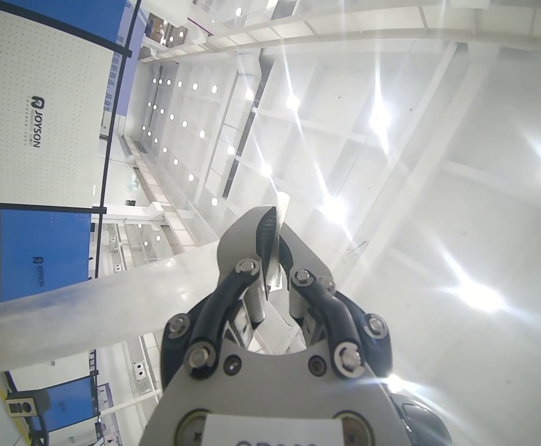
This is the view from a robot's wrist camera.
Operator: Which is nearer in depth, the spot at pixel (83,58) or the spot at pixel (306,118)?
Robot: The spot at pixel (83,58).
Operator: Not the pixel distance, the real one: how far is the spot at pixel (69,85) from the spot at pixel (424,136)? Use metres.
Robot: 6.40 meters.
Operator: From where this photo was taken, how far away is the spot at pixel (69,85)? Use metres.
Robot: 1.43 meters.
Operator: Compare the depth of the spot at pixel (90,92) and the spot at pixel (456,365); which is closer to the camera?
Robot: The spot at pixel (90,92).
Operator: The spot at pixel (424,136) or the spot at pixel (256,132): which one is nearer the camera?
Robot: The spot at pixel (424,136).
Operator: In three-dimensional space, how far apart are the spot at pixel (256,132) and the spot at pixel (90,92)? Use metres.
Robot: 7.03 meters.
